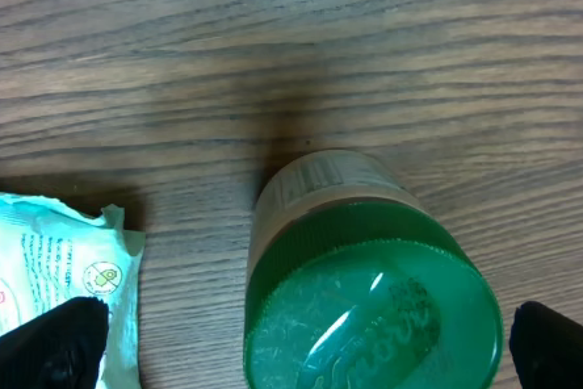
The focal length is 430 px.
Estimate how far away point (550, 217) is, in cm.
19.6
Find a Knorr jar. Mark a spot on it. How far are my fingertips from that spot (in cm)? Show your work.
Where the fingertips would meet: at (309, 321), depth ≈ 9.5 cm
Knorr jar: at (373, 326), depth ≈ 10.5 cm
Ahead = object depth - fingertip depth = 10.5 - 9.5 = 1.0 cm
Right of the fingertips ≈ 1.6 cm
Down from the fingertips ≈ 0.5 cm
Distance = √(ahead² + right² + down²) = √(1.0² + 1.6² + 0.5²) = 2.0 cm
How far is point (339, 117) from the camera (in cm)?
17.4
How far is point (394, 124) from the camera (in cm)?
17.7
